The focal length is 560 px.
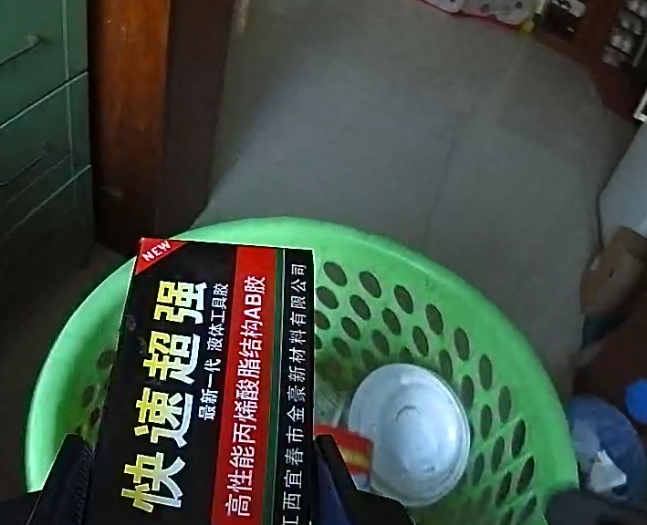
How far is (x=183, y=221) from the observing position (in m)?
1.36

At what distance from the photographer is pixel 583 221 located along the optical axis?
2.01m

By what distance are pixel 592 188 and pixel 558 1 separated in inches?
81.75

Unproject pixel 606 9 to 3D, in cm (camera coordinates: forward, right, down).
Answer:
(336.2, 209.8, -178.4)

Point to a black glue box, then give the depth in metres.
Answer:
(205,485), 0.095 metres

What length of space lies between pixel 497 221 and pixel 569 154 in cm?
87.3

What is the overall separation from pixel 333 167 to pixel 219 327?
1.71 metres

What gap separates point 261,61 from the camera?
2244 mm

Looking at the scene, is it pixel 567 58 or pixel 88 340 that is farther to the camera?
pixel 567 58

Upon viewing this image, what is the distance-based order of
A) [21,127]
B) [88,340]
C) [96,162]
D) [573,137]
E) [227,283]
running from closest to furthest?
[227,283] → [88,340] → [21,127] → [96,162] → [573,137]

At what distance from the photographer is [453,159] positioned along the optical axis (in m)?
2.03

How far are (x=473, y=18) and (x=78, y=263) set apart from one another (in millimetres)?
3321

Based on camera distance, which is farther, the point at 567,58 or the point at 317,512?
the point at 567,58

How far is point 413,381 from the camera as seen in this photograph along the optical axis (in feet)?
1.15

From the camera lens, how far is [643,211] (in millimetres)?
1630

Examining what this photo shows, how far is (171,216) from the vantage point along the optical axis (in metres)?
1.26

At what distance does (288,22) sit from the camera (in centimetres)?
263.7

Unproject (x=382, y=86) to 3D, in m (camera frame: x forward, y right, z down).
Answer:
(2.337, 0.275, -0.751)

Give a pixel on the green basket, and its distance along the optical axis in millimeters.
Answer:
(516,357), 316 millimeters
